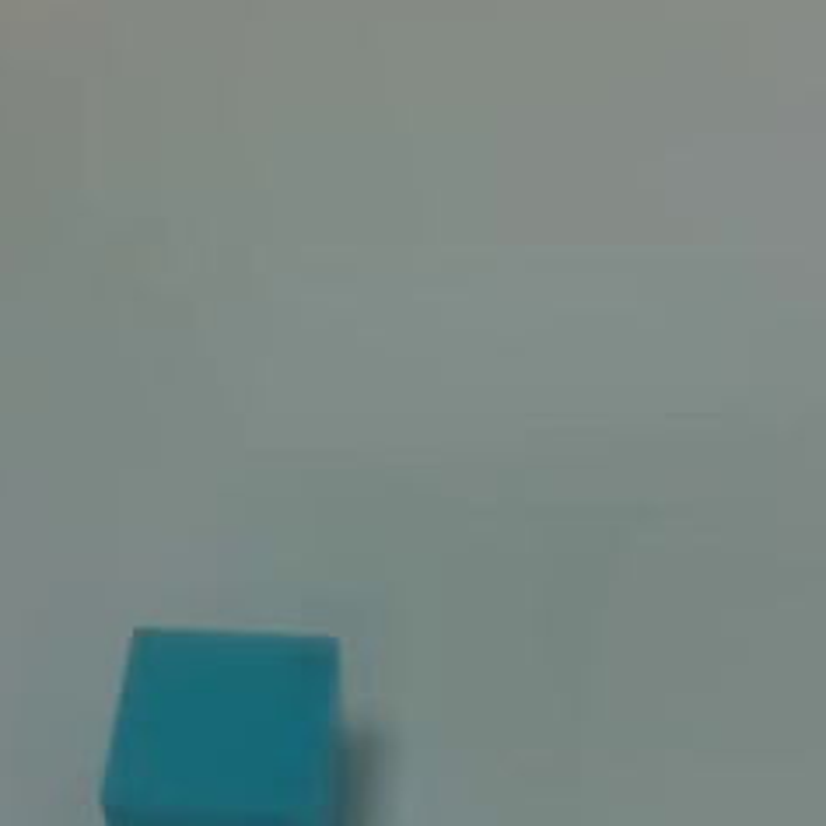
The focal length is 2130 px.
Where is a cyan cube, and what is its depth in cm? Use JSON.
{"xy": [225, 771], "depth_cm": 38.5}
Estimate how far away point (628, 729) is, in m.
0.436
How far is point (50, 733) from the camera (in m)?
0.439
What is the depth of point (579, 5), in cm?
59.1
